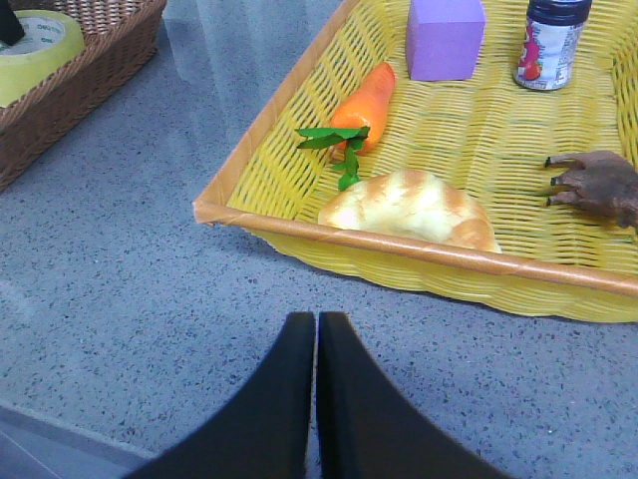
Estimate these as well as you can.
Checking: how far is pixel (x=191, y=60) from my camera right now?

54.9 centimetres

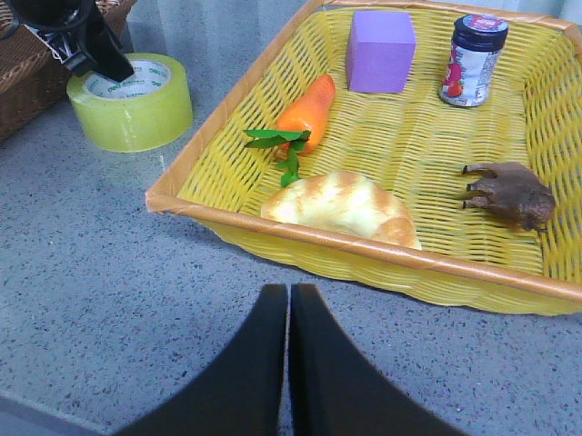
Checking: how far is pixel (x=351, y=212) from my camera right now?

30.4 centimetres

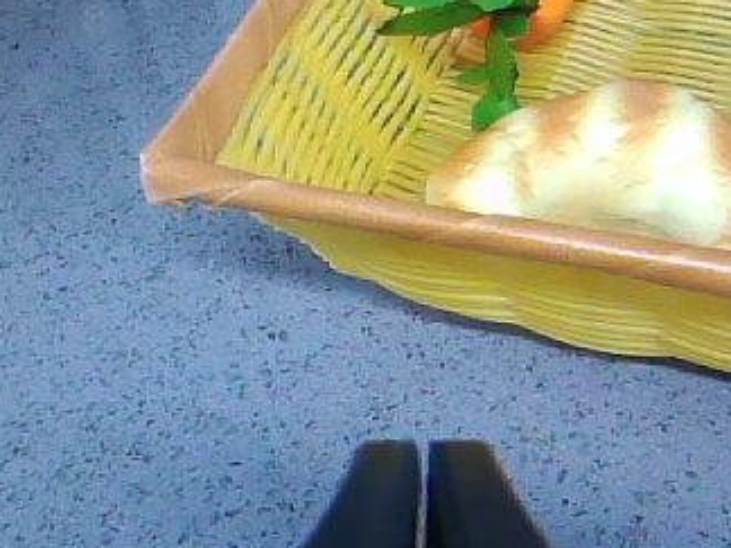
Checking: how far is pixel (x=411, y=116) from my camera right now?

36.2 centimetres

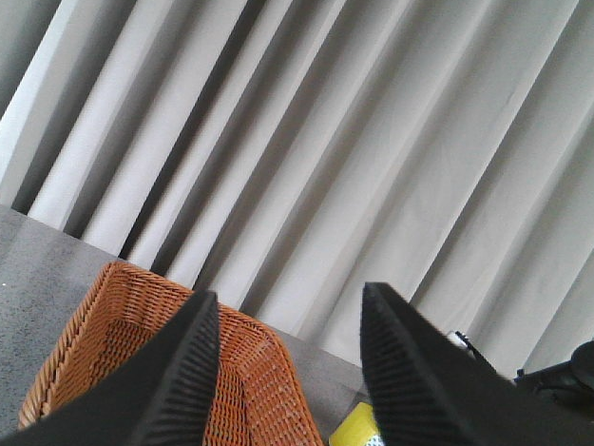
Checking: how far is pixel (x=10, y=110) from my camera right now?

64.2 centimetres

